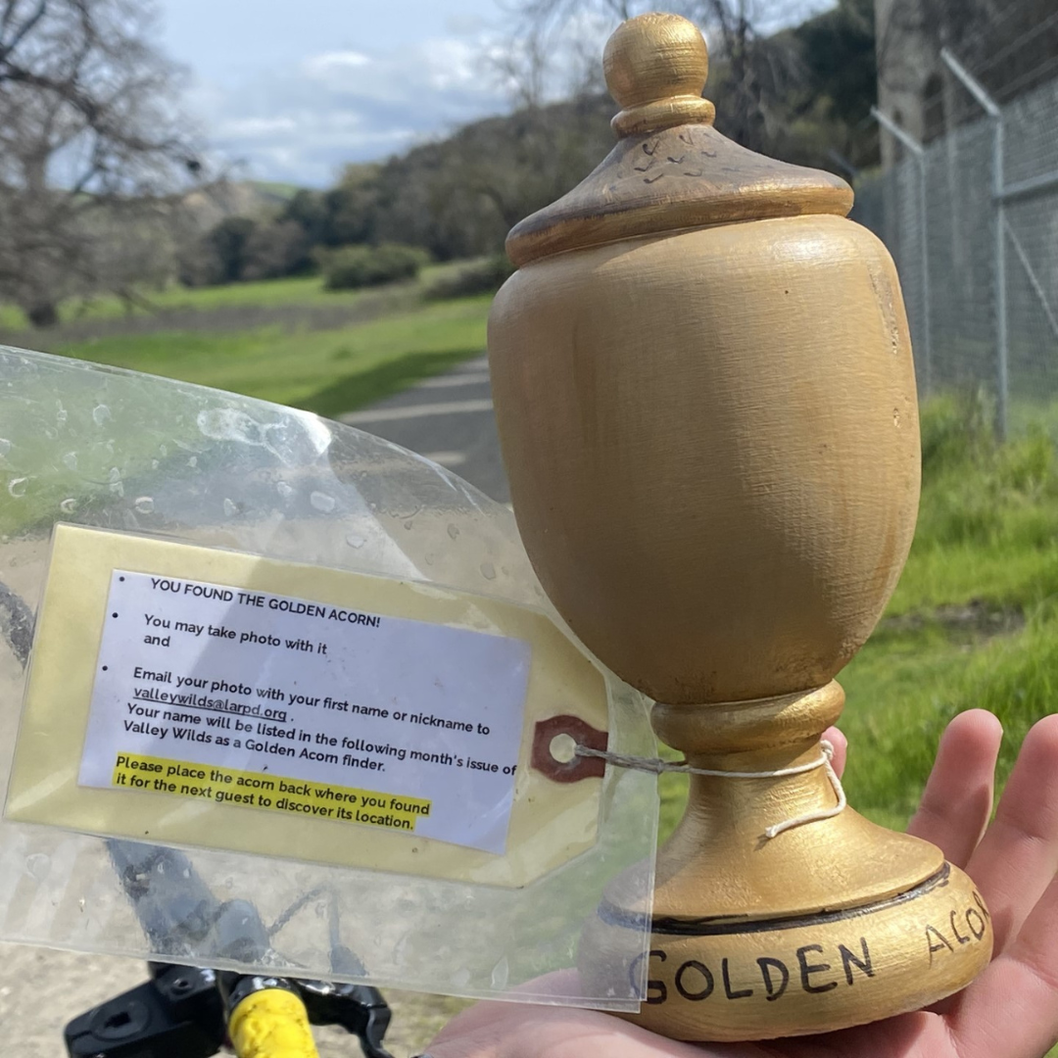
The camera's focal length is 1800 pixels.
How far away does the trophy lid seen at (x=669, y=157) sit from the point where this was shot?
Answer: 14.9 in.
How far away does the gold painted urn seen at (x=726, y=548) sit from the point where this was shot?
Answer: 14.5 in.
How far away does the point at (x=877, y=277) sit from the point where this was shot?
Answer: 14.8 in.
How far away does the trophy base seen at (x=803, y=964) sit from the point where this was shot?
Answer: 14.6 in.
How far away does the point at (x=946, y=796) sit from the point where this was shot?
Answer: 18.4 in.
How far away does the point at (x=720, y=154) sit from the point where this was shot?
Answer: 14.9 in.
